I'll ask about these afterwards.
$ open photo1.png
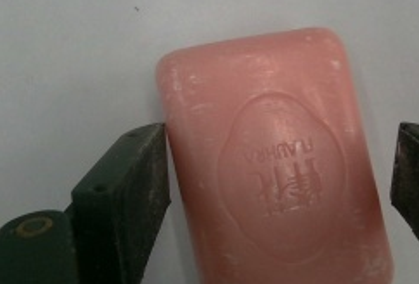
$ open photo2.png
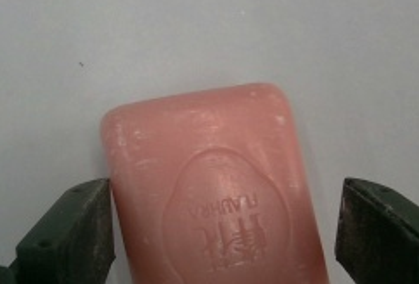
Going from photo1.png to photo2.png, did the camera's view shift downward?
no
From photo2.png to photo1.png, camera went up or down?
down
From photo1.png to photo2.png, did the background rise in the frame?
no
